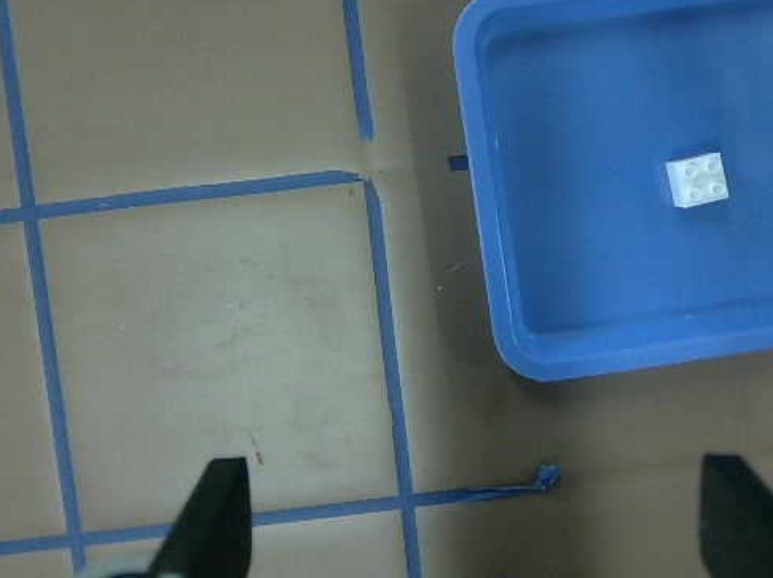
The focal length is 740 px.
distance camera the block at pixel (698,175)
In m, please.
It's 0.501 m away.

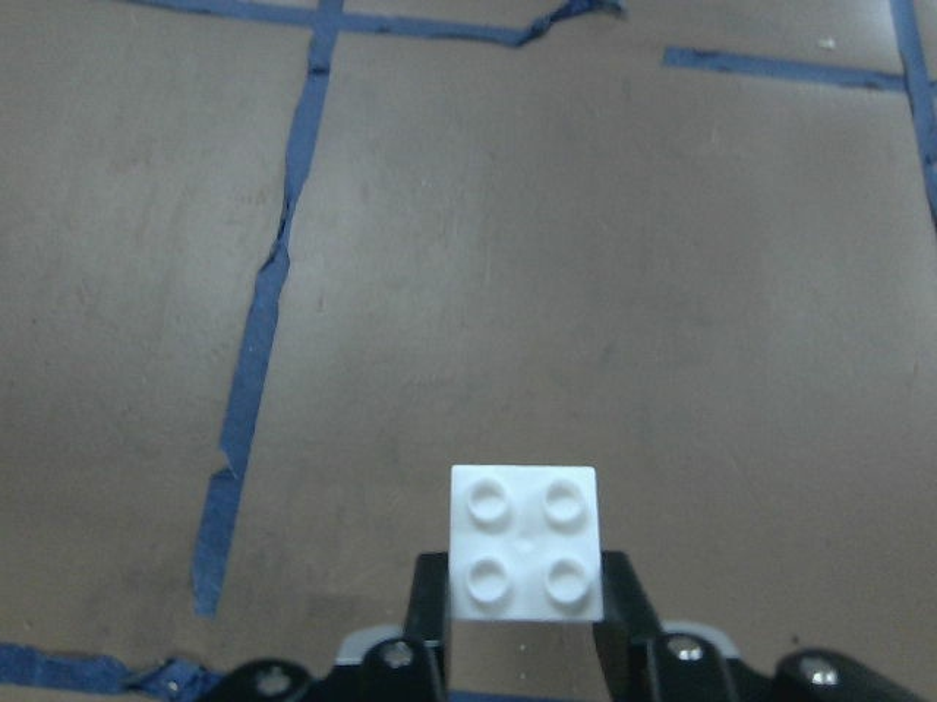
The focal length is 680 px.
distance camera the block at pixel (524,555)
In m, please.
It's 0.144 m away.

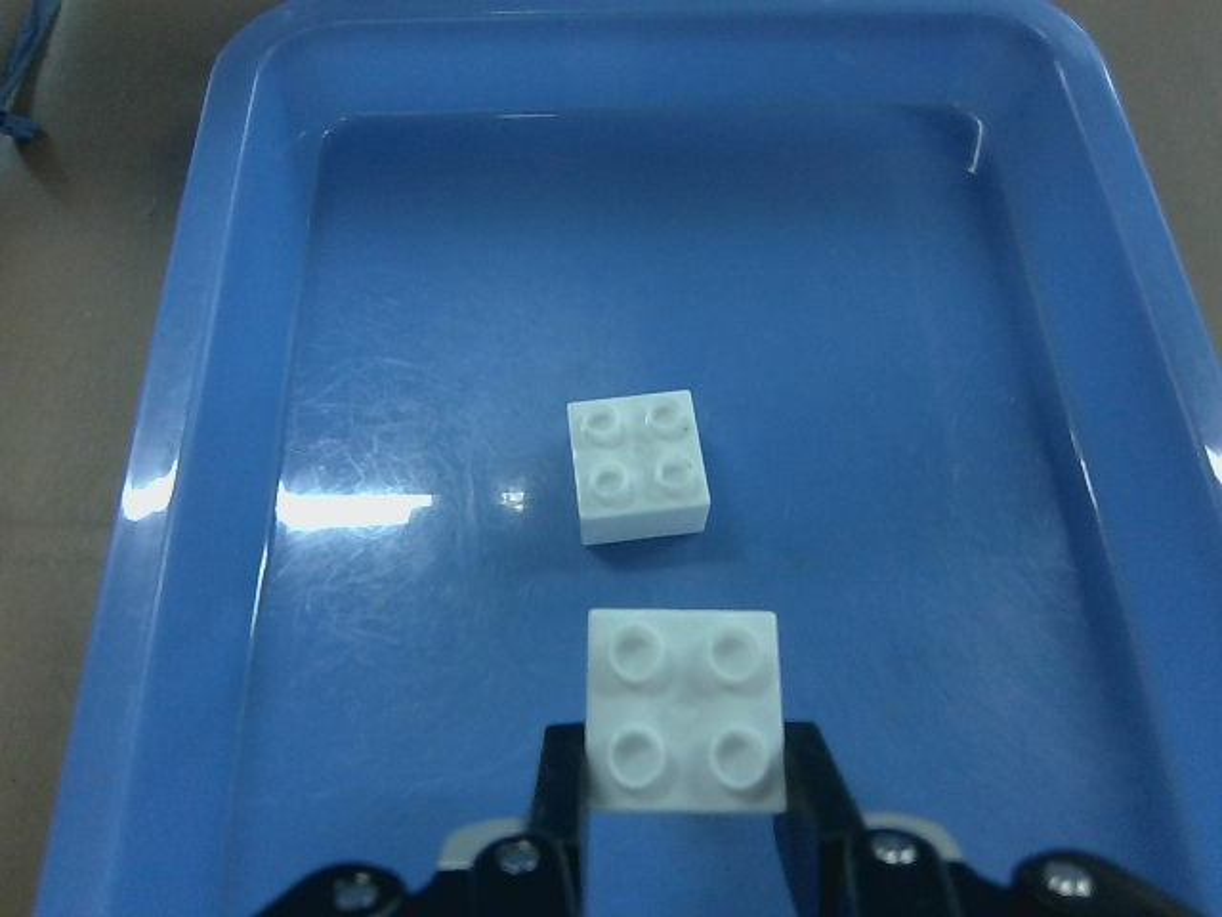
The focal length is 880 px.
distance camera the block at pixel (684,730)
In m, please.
It's 0.144 m away.

